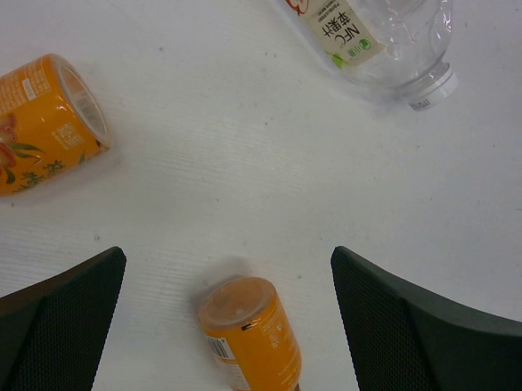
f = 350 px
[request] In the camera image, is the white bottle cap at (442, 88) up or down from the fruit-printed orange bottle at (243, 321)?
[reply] up
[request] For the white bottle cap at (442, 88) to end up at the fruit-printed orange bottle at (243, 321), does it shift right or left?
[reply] left
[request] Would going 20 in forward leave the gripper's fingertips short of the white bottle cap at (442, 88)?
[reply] no
